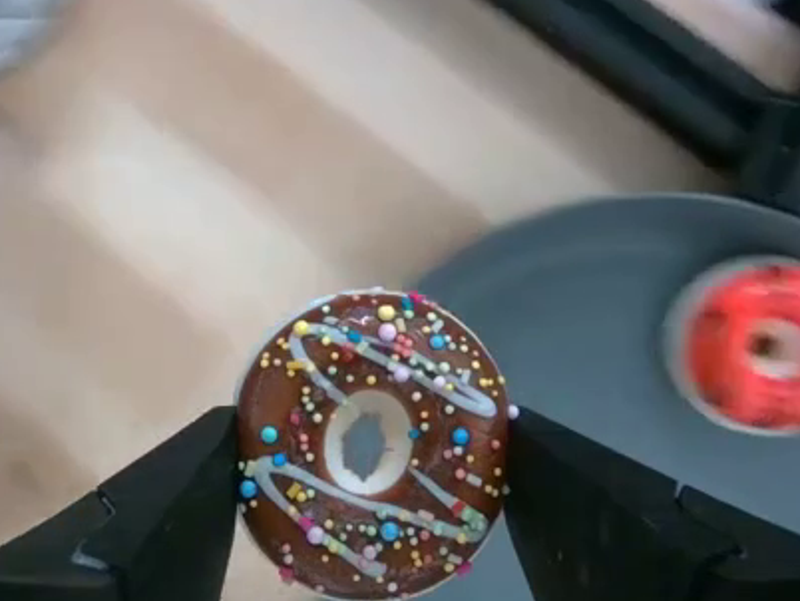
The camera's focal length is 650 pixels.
(1) open gripper how much for the brown donut at 365,540? Give it in centimeters.
Solution: 4.0cm
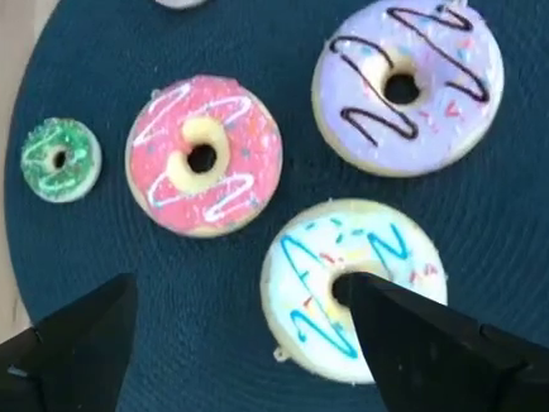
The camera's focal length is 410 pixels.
(2) open gripper how much for the pink frosted donut at 204,111? Give it in centimeters.
Solution: 8.0cm
